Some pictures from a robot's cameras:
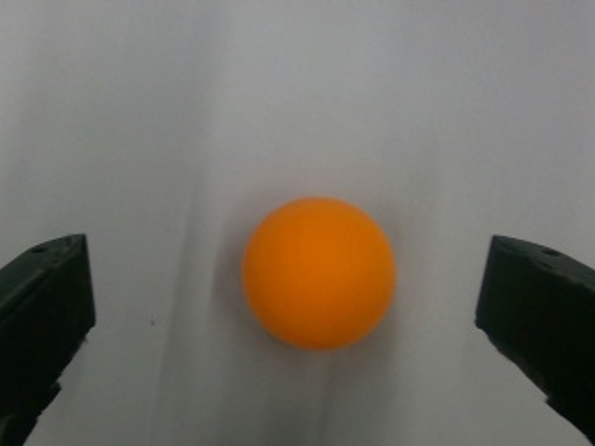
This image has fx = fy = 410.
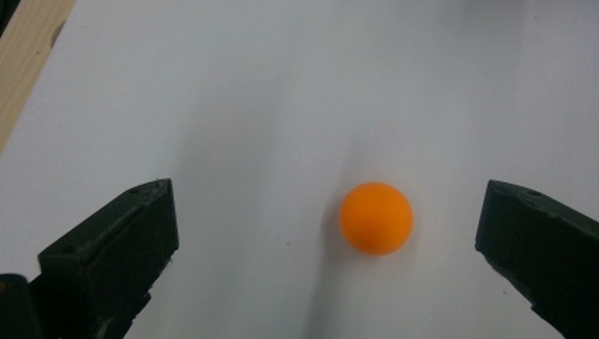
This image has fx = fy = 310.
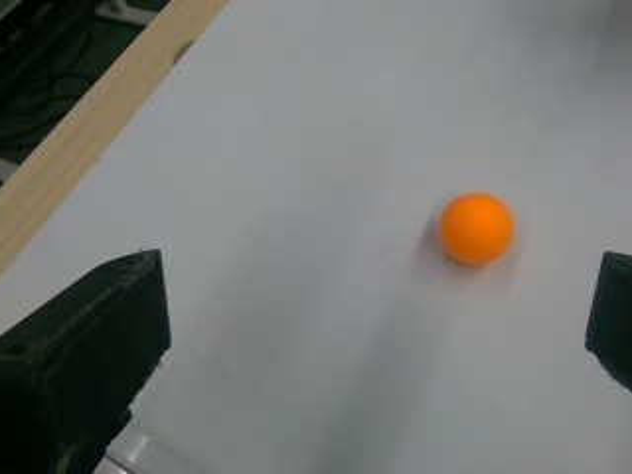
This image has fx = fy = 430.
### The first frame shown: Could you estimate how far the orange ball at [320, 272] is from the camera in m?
The depth is 0.094 metres.

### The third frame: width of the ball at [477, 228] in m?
Looks like 0.041 metres.

